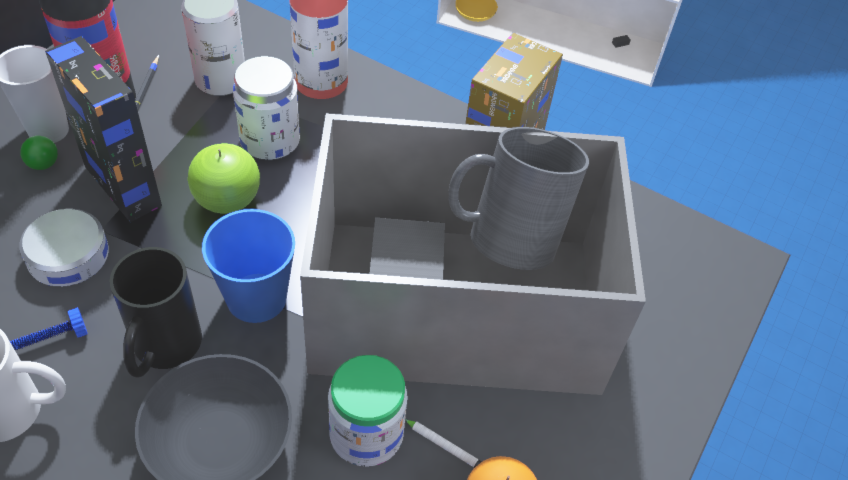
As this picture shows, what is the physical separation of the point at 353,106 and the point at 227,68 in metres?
0.163

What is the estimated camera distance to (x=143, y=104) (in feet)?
3.666

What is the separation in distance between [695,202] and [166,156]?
5.067 ft

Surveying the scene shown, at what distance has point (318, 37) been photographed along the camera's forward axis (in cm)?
106.6

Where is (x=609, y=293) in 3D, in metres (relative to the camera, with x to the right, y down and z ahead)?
(0.162, 0.047, 0.774)

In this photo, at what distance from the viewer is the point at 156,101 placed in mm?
1122

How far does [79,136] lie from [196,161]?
5.29 inches

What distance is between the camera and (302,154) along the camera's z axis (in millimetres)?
1082

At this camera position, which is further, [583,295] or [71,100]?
[71,100]

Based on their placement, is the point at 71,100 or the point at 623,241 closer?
the point at 623,241

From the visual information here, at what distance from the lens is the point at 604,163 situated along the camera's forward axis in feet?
3.004

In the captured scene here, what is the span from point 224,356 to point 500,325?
0.882ft

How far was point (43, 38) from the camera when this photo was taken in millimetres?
1209

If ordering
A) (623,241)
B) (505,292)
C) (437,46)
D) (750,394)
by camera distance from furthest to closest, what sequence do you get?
(437,46) → (750,394) → (623,241) → (505,292)

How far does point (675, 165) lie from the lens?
2322mm

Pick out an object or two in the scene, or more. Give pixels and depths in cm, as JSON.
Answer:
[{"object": "mug", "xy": [22, 391], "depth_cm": 81.2}, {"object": "box", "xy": [105, 126], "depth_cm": 88.5}]

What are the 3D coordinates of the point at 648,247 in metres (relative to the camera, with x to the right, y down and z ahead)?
(0.260, 0.009, 1.029)

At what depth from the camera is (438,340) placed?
0.836 meters
